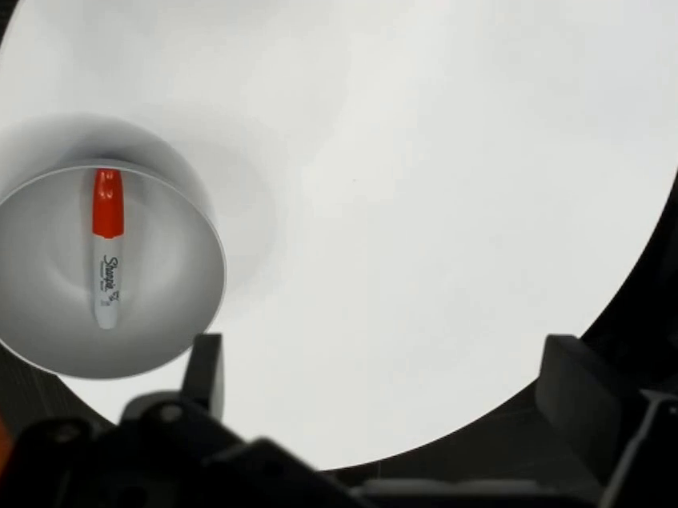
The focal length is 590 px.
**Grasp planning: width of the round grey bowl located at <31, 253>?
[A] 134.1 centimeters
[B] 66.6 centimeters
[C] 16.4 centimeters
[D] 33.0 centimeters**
[C]

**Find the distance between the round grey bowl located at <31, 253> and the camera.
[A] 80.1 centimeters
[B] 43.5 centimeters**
[B]

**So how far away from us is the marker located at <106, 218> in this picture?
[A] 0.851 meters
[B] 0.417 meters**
[B]

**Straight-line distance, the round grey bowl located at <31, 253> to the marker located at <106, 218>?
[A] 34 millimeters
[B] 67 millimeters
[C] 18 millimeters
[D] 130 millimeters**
[B]

